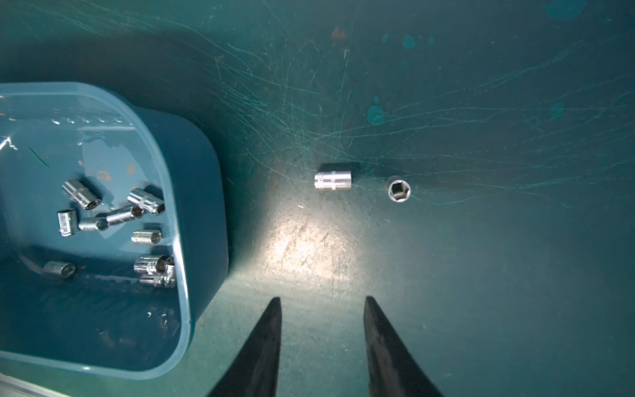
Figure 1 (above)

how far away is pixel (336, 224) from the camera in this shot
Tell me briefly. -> I'd say 0.170 meters.
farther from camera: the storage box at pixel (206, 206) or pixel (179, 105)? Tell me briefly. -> Pixel (179, 105) sits farther back.
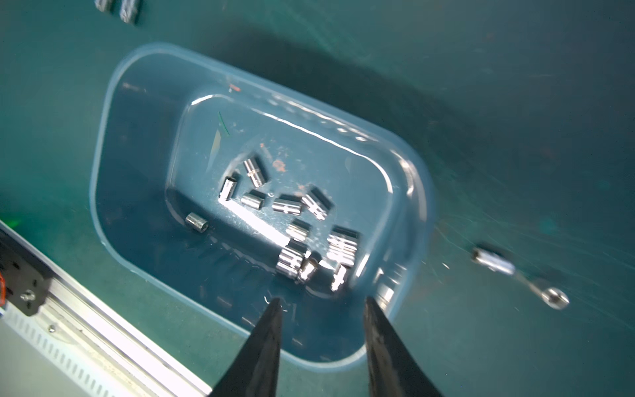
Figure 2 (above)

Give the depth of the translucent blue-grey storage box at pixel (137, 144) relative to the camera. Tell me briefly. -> Looks like 0.189 meters.
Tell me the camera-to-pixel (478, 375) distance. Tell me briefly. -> Estimated at 0.203 meters.
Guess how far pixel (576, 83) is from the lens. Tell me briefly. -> It's 0.165 meters away.
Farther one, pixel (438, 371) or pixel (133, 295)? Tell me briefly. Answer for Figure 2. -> Pixel (133, 295) is farther.
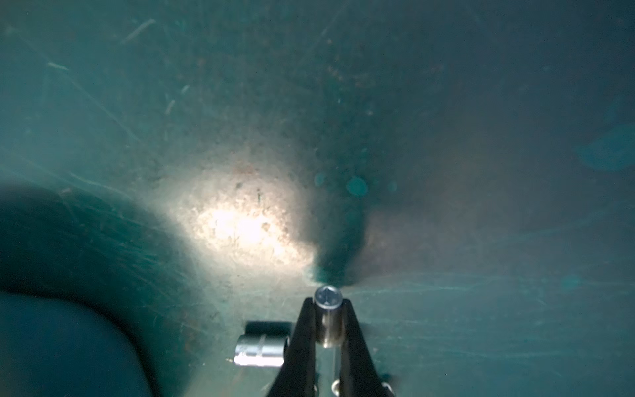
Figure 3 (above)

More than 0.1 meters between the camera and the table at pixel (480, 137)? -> No
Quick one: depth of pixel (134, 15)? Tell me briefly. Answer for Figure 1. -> I'd estimate 0.163 meters.
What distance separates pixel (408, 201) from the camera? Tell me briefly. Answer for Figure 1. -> 0.160 meters, roughly.
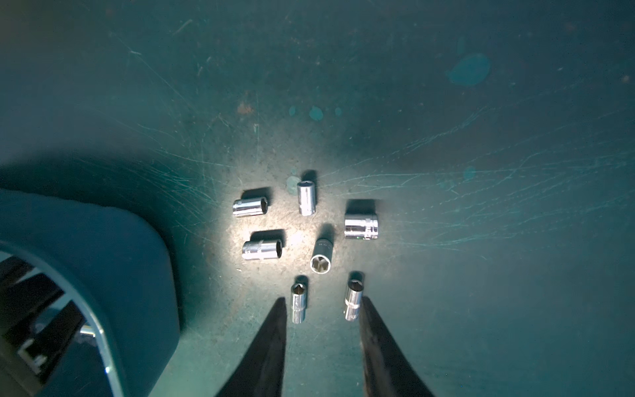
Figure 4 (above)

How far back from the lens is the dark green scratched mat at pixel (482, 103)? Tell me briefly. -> Close to 0.123 meters.
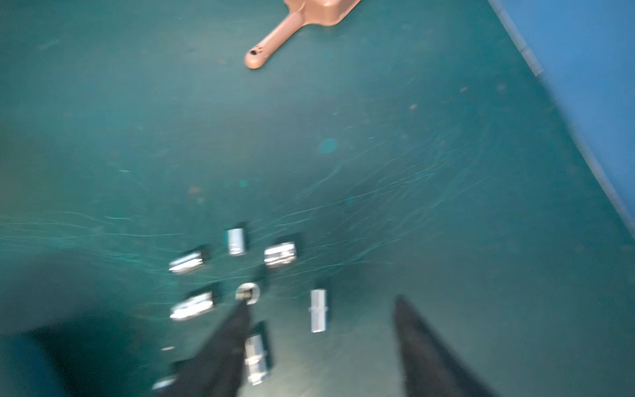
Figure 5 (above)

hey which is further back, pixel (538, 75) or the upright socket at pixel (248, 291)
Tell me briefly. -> Pixel (538, 75) lies farther out.
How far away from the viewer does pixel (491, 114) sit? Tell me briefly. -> Pixel (491, 114) sits about 0.241 meters away.
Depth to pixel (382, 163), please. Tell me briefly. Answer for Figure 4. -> About 0.139 meters.
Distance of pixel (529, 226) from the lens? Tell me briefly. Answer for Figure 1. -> Close to 0.151 meters.
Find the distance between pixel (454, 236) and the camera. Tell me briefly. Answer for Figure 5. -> That's 0.195 meters.
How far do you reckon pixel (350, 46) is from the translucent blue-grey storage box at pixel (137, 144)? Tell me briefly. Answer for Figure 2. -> approx 0.198 meters
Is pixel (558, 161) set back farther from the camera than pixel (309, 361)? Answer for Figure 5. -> Yes
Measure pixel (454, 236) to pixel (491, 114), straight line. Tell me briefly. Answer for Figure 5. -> About 0.141 meters apart.
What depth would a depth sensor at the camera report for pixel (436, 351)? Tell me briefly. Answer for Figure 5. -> That's 0.068 meters.
